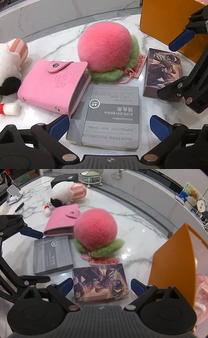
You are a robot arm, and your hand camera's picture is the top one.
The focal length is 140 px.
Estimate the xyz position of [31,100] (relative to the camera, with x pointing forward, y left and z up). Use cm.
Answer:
(17.4, 10.2, -2.3)

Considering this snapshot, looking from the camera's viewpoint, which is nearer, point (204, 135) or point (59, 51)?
point (204, 135)

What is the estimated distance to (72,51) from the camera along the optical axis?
0.27 metres

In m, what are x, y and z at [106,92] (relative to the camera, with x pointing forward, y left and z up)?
(0.187, -0.003, -0.011)

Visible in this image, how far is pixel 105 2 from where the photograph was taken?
1.26 m

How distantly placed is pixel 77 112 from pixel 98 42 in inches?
3.65

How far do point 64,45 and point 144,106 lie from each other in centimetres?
21.1

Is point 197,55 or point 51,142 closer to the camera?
point 51,142

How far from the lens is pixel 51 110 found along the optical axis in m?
0.16

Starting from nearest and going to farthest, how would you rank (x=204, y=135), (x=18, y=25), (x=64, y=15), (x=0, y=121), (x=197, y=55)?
(x=204, y=135) → (x=0, y=121) → (x=197, y=55) → (x=18, y=25) → (x=64, y=15)

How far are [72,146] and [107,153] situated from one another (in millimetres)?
43

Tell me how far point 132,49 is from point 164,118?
4.43 inches

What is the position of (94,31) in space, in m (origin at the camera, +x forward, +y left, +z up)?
(0.179, 0.014, 0.072)

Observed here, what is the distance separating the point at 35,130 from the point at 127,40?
0.16 metres

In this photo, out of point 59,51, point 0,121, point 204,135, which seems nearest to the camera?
point 204,135

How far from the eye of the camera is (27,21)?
1047mm

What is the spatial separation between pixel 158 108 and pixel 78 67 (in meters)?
0.12

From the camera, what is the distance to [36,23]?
1.11m

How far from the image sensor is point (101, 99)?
7.04 inches

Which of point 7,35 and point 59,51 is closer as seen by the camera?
point 59,51

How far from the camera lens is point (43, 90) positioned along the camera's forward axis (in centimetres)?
17.5

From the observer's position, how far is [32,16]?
1.04m

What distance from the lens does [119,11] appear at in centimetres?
136.4
